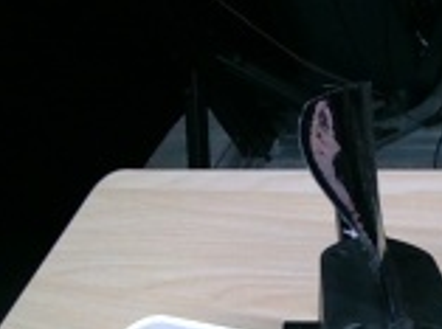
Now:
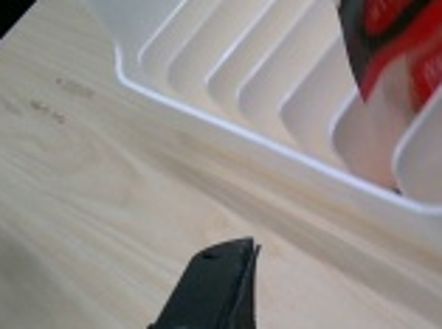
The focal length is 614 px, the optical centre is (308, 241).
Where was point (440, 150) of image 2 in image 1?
out of view
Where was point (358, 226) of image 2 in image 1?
out of view
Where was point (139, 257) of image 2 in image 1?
out of view
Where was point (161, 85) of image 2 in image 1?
out of view
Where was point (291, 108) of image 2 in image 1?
out of view
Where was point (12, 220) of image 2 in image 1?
out of view
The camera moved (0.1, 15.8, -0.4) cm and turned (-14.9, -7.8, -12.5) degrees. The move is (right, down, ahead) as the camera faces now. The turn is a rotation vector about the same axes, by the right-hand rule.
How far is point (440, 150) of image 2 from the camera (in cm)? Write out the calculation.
In image 1: out of view, so can't triangulate
Estimated depth ~ 21.2 cm
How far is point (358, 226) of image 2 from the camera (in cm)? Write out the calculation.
In image 1: out of view, so can't triangulate
Estimated depth ~ 27.1 cm
